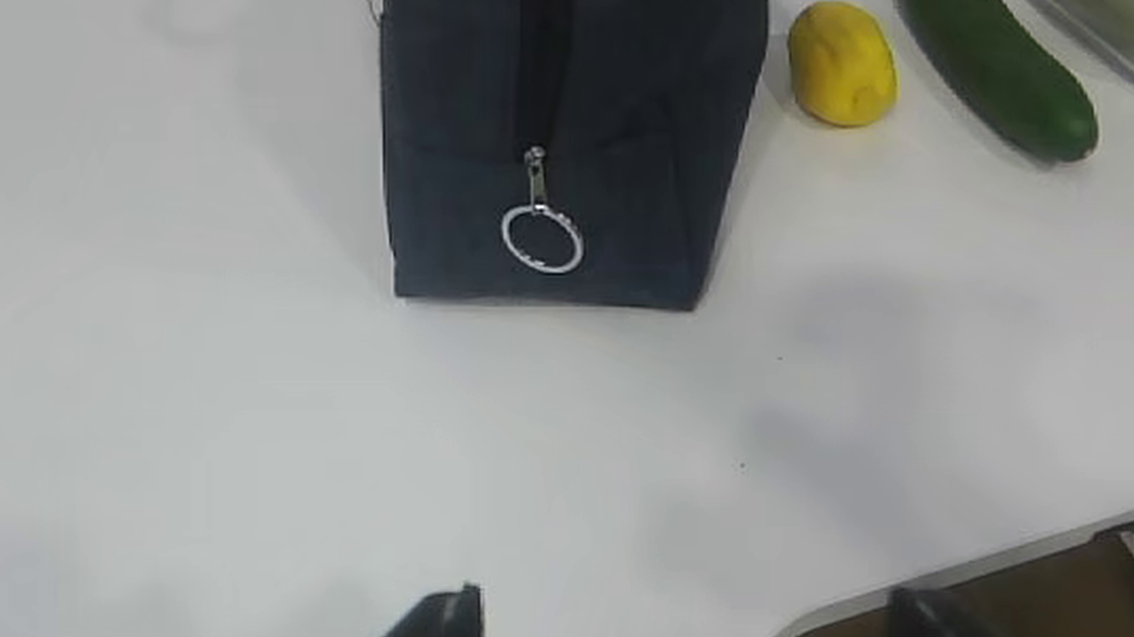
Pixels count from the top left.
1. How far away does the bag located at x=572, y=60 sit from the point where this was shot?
13.9 inches
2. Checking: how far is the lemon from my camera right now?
20.3 inches
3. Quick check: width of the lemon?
1.9 inches
